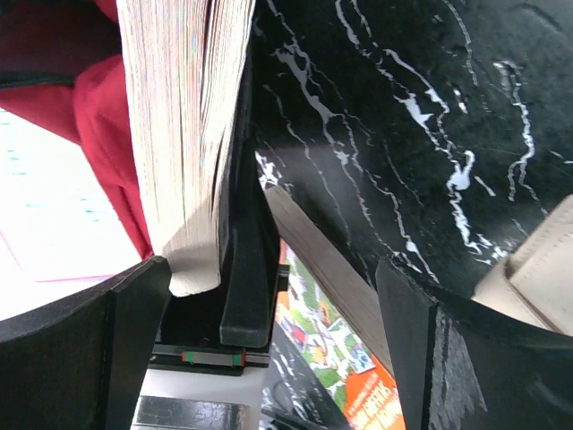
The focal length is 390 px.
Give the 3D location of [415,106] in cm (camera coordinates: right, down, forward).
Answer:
(6.3, -5.3, 18.7)

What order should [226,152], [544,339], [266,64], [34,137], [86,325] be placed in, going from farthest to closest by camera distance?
1. [34,137]
2. [266,64]
3. [226,152]
4. [86,325]
5. [544,339]

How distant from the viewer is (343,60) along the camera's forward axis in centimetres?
21.4

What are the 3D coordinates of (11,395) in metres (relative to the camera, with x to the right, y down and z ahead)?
(-0.045, 0.030, 0.063)

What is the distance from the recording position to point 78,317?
8.6 centimetres

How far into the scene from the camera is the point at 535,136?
0.485 ft

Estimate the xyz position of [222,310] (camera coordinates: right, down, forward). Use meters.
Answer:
(-0.033, 0.049, 0.201)

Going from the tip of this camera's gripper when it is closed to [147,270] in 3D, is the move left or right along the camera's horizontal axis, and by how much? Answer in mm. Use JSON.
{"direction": "left", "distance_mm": 39}

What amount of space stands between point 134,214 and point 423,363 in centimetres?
55.4

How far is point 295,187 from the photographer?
1.005ft

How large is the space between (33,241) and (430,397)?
845mm

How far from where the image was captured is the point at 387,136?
0.209 metres

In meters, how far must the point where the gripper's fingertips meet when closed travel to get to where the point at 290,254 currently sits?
0.140

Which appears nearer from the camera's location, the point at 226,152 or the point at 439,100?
the point at 226,152

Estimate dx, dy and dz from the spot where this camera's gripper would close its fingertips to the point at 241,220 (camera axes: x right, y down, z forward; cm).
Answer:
(-1.9, -1.6, 6.3)

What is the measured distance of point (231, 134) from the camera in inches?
5.13

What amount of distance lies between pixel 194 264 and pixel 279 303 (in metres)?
0.214

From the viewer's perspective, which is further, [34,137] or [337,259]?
[34,137]

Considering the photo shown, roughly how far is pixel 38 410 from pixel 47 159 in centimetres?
71.7

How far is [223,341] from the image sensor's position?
0.180 metres

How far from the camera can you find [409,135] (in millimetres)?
197

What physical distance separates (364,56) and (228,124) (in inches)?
4.37

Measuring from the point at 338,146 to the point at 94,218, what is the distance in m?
0.622

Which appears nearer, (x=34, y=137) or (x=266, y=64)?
(x=266, y=64)

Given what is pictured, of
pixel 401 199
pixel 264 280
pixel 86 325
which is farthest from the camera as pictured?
pixel 401 199

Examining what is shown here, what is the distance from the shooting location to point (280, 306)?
14.10 inches

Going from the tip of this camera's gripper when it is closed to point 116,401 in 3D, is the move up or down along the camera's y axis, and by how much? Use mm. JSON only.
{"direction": "down", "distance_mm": 30}
